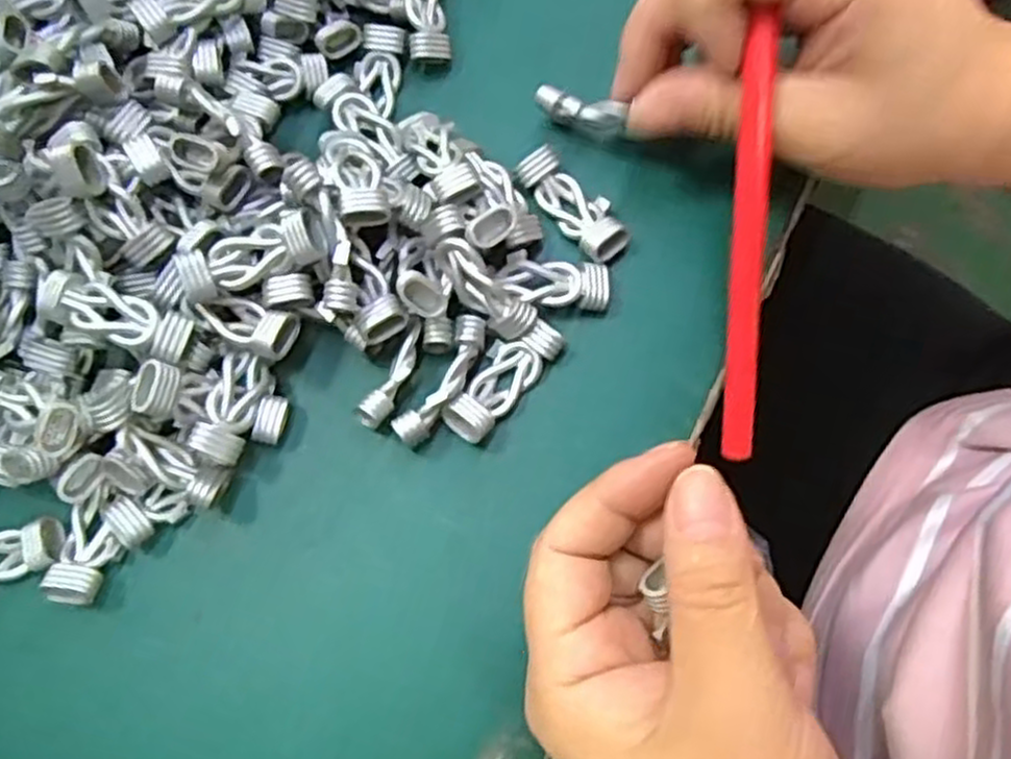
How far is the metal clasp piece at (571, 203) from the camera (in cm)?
27.0
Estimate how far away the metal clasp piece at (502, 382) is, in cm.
25.4
